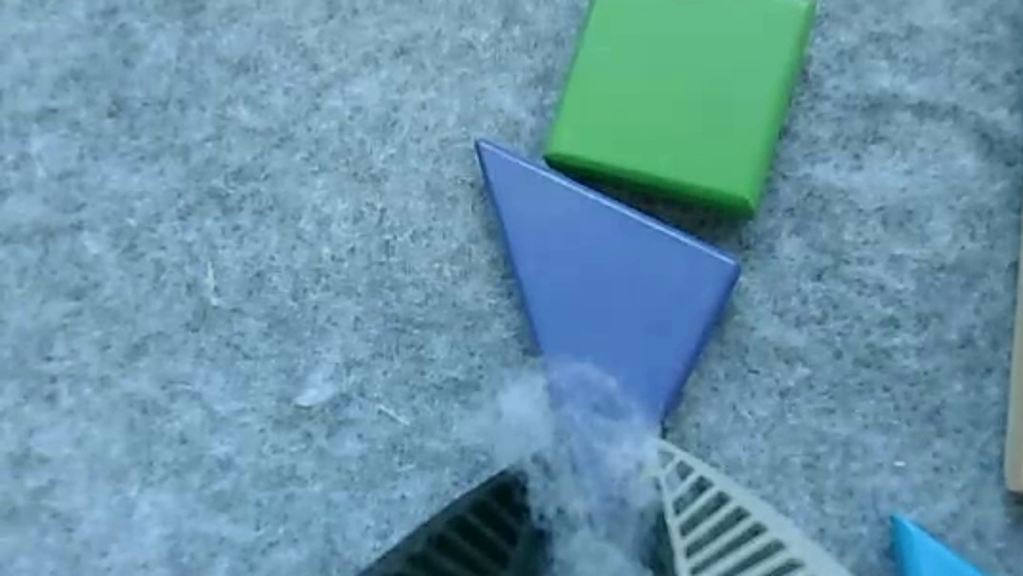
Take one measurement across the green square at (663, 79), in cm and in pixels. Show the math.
Physical span ≈ 3.3 cm
Edges: (576, 55), (783, 113)
Span in the image = √((783 - 576)² + (113 - 55)²) = 215 px
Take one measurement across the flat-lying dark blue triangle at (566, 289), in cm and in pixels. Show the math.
Physical span ≈ 2.5 cm
Edges: (538, 346), (612, 200)
Span in the image = √((612 - 538)² + (346 - 200)²) = 164 px
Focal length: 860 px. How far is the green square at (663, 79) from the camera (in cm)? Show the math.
Distance from the camera = focal length · physical span / span in the image = 860 · 3.3 / 215 = 13.2 cm
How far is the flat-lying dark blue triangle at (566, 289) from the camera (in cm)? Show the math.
Distance from the camera = focal length · physical span / span in the image = 860 · 2.5 / 164 = 13.1 cm
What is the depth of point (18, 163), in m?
0.153
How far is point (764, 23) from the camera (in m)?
0.132
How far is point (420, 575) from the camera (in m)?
0.098
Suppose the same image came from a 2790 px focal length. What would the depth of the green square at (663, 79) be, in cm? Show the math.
Distance from the camera = focal length · physical span / span in the image = 2790 · 3.3 / 215 = 42.8 cm
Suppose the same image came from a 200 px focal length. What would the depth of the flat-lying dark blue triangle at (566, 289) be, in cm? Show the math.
Distance from the camera = focal length · physical span / span in the image = 200 · 2.5 / 164 = 3.0 cm
